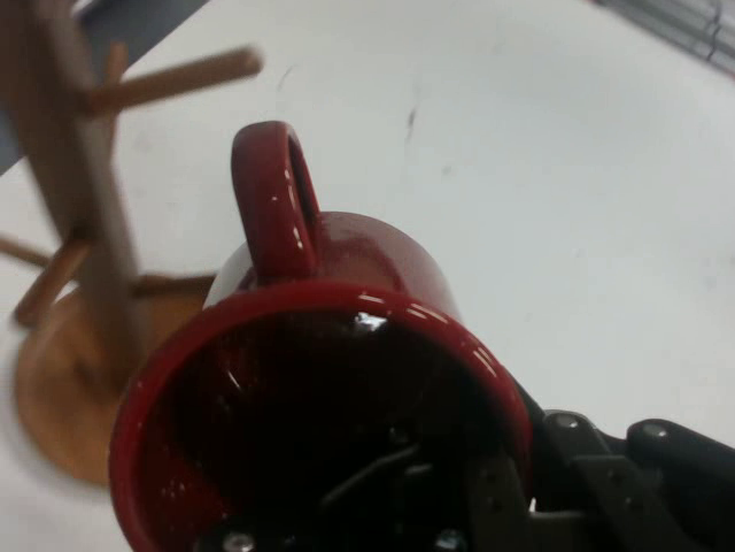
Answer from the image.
Question: The point at <108, 305> to the mug tree near <82, 230>, how far?
[a] 12.9 centimetres
[b] 7.3 centimetres
Answer: [b] 7.3 centimetres

Question: between the point at <569, 398> and the mug tree near <82, 230> which is further from camera
[a] the point at <569, 398>
[b] the mug tree near <82, 230>
Answer: [a] the point at <569, 398>

Question: What is the distance between the point at <62, 211> and the point at <527, 255>, measured point to point?
[a] 40.4 centimetres
[b] 24.2 centimetres
[c] 67.5 centimetres
Answer: [a] 40.4 centimetres

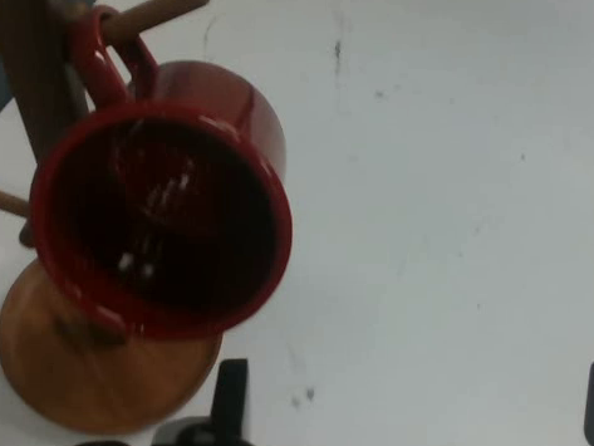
Question: The point at <352, 38> to the red mug near <167, 225>, how far?
[a] 39.9 centimetres
[b] 14.3 centimetres
[c] 23.8 centimetres
[d] 66.6 centimetres
Answer: [a] 39.9 centimetres

Question: between the point at <412, 234> and the red mug near <167, 225> which is further from camera
[a] the red mug near <167, 225>
[b] the point at <412, 234>
Answer: [b] the point at <412, 234>

Question: What is the distance between the point at <388, 358> and the point at <363, 185>, measured point to point?
[a] 15.1 centimetres
[b] 24.0 centimetres
Answer: [a] 15.1 centimetres

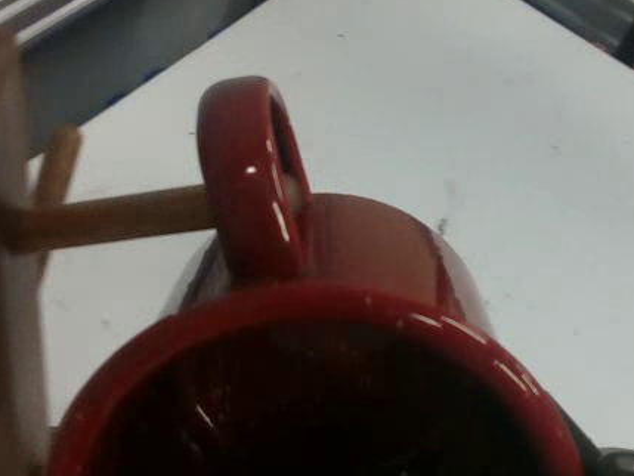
Question: The point at <2, 234> to the wooden peg near <107, 218>, how far?
[a] 1.9 centimetres
[b] 3.2 centimetres
Answer: [a] 1.9 centimetres

Question: between the wooden peg near <107, 218> and the point at <577, 151> which is further from camera
[a] the point at <577, 151>
[b] the wooden peg near <107, 218>
Answer: [a] the point at <577, 151>

Question: What is the distance between the point at <577, 151> and the point at <83, 89>, measured point to point?
[a] 224.9 centimetres
[b] 460.3 centimetres
[c] 53.7 centimetres
[d] 109.9 centimetres
Answer: [c] 53.7 centimetres

